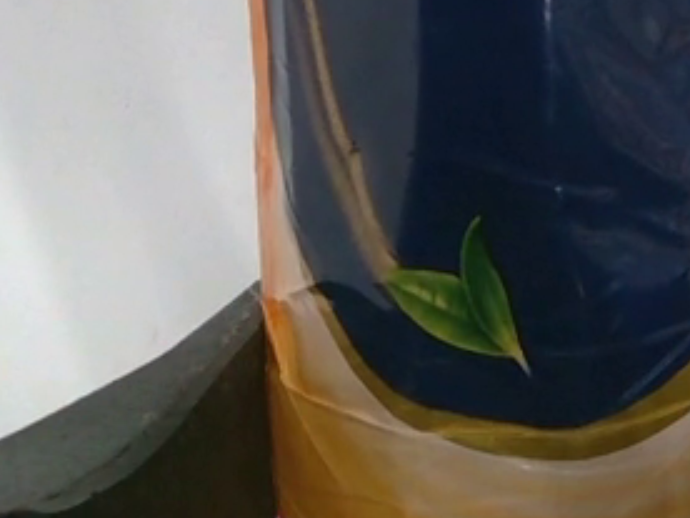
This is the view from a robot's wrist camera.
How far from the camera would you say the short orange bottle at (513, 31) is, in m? 0.084m
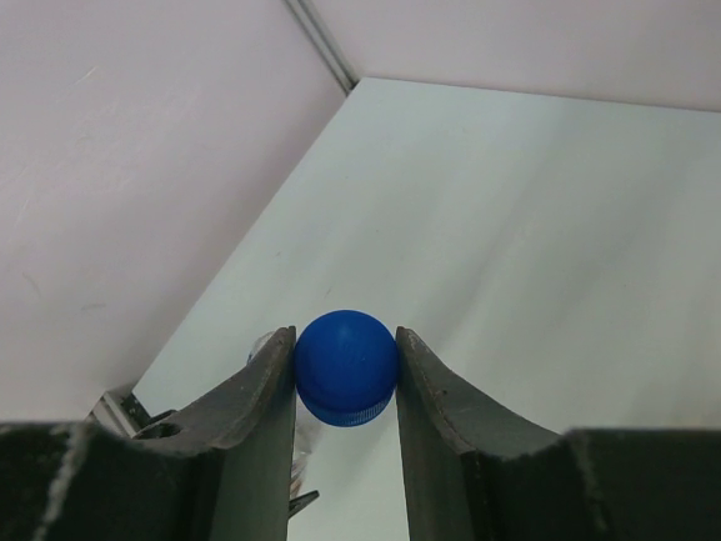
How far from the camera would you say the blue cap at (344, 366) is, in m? 0.129m
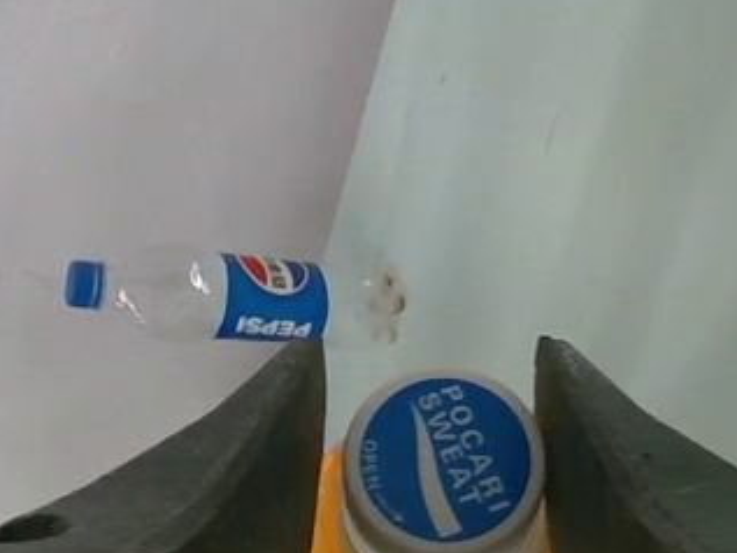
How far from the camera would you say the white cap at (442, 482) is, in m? 0.123m
